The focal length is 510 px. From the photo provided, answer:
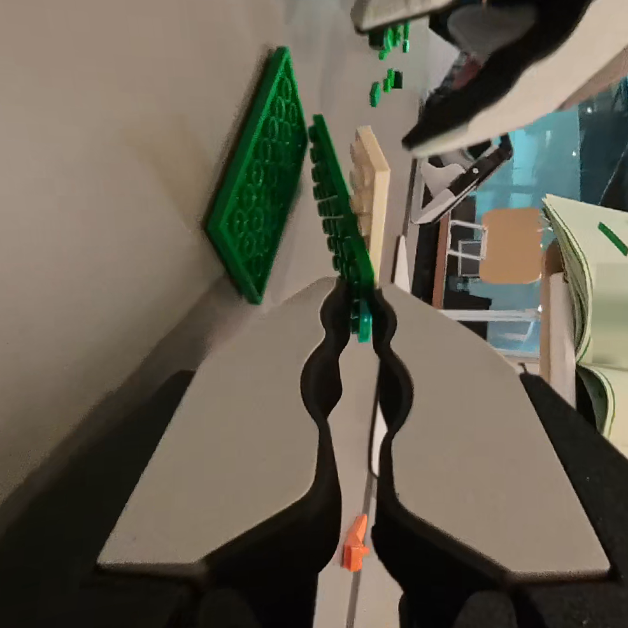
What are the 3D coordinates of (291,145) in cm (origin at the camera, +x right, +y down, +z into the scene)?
(-0.6, -5.1, 15.6)

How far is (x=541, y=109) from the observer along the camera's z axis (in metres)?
0.172

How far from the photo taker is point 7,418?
0.232 feet

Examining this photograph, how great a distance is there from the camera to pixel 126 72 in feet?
0.291

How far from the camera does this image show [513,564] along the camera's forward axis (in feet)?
0.199

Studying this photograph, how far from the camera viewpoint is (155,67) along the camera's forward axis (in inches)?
3.78

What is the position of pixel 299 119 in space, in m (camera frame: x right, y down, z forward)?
(-0.004, -0.061, 0.163)

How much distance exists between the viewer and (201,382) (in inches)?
3.70

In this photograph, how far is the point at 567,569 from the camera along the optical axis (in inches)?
2.35

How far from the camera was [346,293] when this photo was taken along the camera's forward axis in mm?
134

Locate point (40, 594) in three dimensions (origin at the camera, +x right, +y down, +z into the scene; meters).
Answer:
(-0.031, 0.033, 0.062)

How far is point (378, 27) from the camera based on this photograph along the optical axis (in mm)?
141
